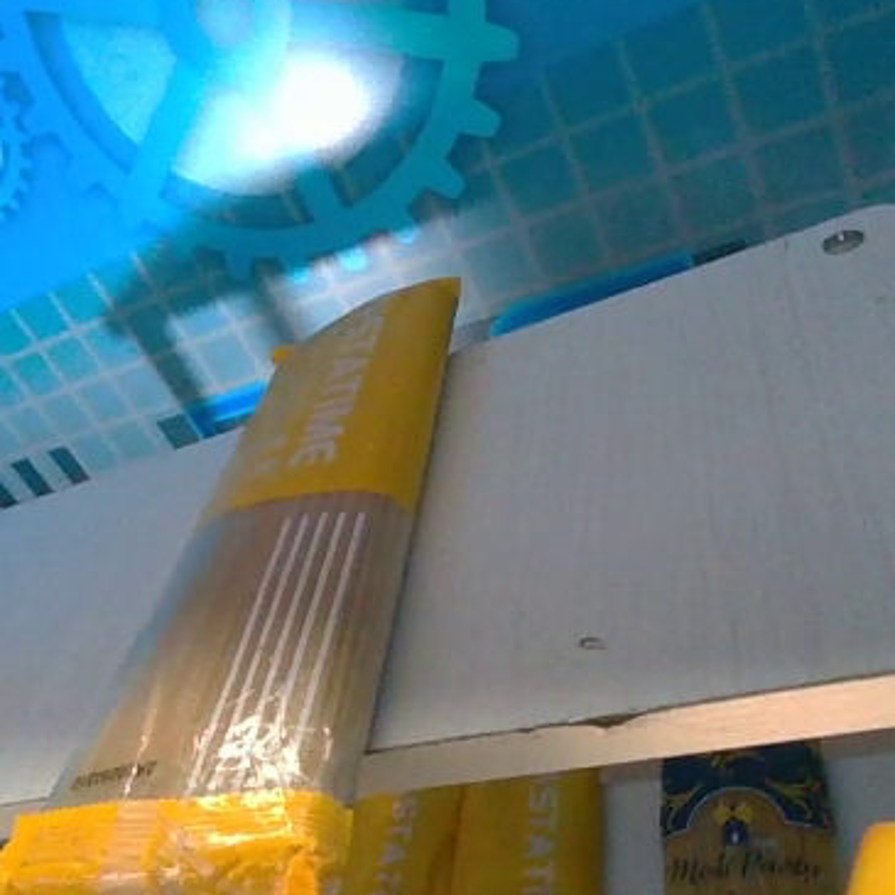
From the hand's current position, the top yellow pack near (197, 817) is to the left.
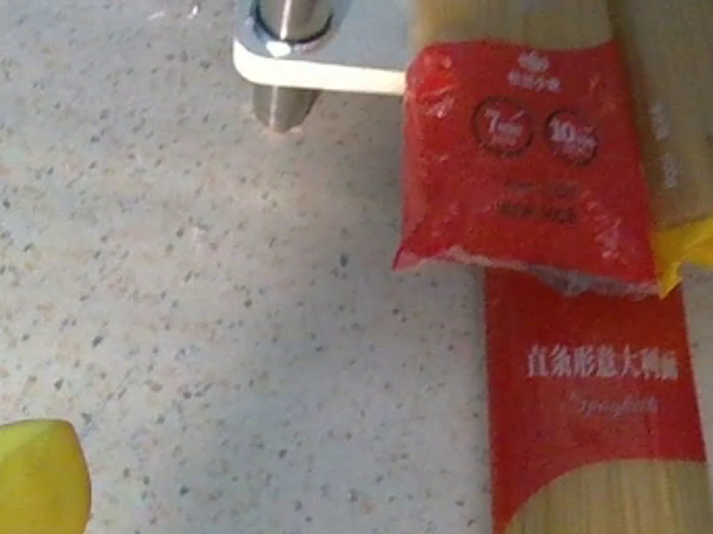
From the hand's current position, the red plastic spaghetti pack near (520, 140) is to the right.
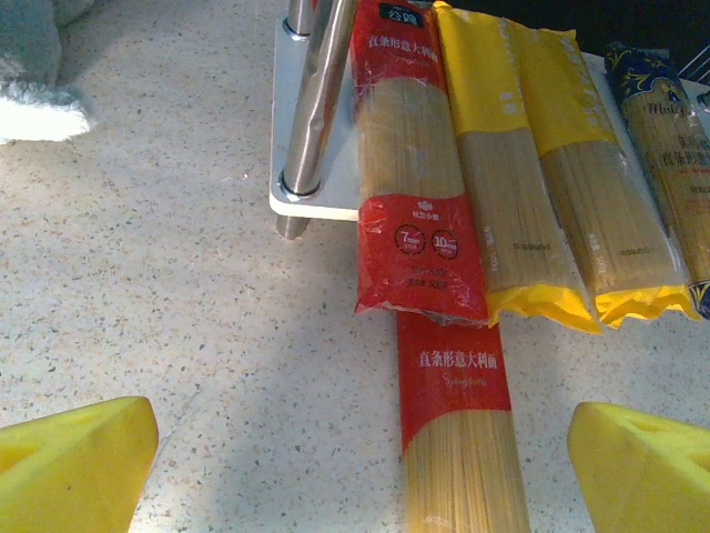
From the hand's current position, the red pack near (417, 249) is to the right.
